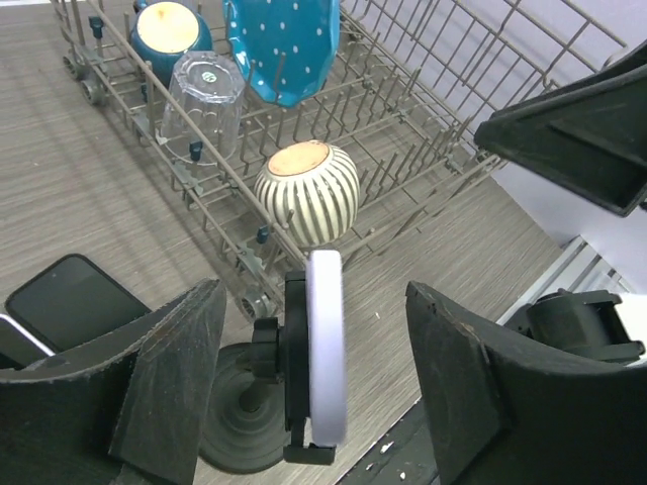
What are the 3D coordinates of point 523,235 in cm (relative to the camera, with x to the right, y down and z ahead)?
(30.3, -1.3, 60.3)

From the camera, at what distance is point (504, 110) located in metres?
0.230

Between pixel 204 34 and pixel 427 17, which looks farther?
pixel 427 17

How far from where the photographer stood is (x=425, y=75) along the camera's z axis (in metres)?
0.686

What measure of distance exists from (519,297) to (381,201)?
22.8 centimetres

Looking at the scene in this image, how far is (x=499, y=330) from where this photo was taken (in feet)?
0.315

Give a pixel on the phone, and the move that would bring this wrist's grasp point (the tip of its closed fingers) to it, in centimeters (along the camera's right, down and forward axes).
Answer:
[326,344], offset (0.4, 1.7, -1.0)

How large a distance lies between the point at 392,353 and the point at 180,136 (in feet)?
1.055

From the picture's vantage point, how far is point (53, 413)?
0.179ft

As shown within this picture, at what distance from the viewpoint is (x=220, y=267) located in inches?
16.59

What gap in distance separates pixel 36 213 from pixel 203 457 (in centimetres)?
28.4

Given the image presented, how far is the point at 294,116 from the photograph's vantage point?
1.859ft

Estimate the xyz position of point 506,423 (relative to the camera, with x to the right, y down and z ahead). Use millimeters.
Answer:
(34, 33, 73)

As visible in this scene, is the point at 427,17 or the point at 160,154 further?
the point at 427,17

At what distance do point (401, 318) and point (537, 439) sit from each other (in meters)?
0.404

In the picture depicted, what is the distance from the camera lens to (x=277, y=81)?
1.666 feet

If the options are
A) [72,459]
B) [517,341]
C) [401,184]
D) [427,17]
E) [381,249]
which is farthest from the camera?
[427,17]

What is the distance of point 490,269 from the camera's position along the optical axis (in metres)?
0.545
